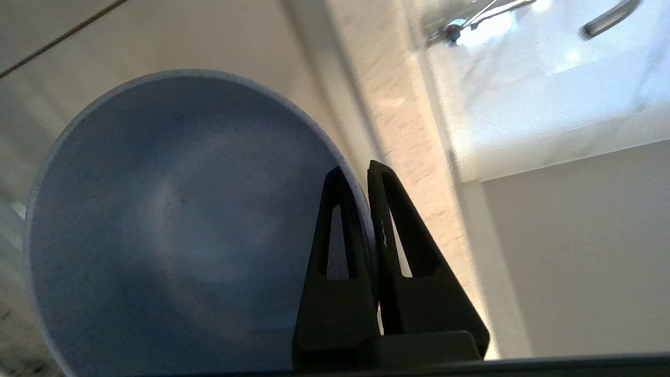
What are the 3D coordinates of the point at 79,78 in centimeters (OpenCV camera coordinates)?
(-21.6, -9.8, 29.1)

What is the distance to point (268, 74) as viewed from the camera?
262 mm

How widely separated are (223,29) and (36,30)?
0.16 m

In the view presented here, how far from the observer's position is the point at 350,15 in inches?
8.84

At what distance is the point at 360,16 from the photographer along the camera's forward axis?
225mm

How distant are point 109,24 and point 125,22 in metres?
0.01

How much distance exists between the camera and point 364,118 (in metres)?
0.26

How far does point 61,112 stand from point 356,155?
0.28 m

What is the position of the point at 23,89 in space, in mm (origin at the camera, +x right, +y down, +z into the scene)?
(-278, -93, 309)

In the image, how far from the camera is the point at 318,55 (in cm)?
23.6

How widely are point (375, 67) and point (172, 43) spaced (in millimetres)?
155

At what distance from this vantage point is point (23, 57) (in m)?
0.29

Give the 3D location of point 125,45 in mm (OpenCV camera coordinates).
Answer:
(-162, -115, 267)

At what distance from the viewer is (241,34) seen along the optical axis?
24.7 centimetres

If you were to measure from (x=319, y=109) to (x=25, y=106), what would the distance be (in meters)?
0.28

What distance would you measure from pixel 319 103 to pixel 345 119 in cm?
2.4

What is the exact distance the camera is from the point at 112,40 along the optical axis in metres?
0.27

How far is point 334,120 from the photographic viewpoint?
0.866 feet
